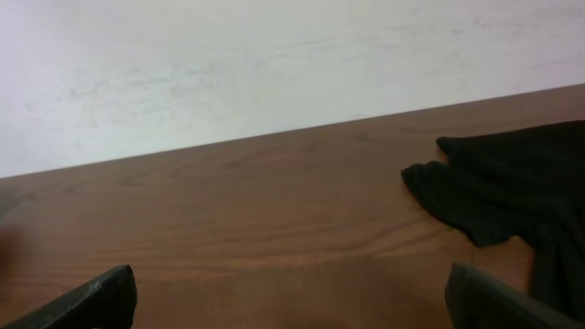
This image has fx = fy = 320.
Centering the tool tip on the black garment seen at (517, 186) calls for a sideways translation of 234 millimeters to the right.
Ignoring sideways offset, the black garment seen at (517, 186) is ahead of the fingertips along the tool axis by 217 millimeters.
